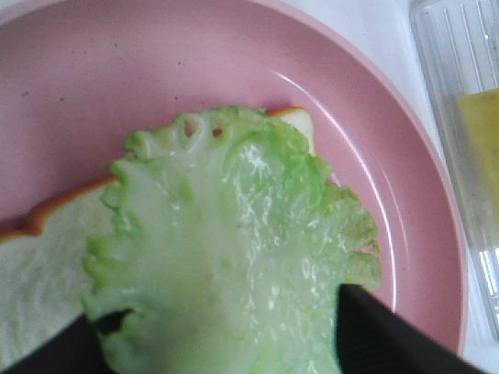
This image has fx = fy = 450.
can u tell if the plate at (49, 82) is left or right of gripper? Left
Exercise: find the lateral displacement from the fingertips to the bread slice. 2.3 inches left
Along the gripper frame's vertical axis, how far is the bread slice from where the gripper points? 0.3 inches up
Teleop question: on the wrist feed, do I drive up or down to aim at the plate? Up
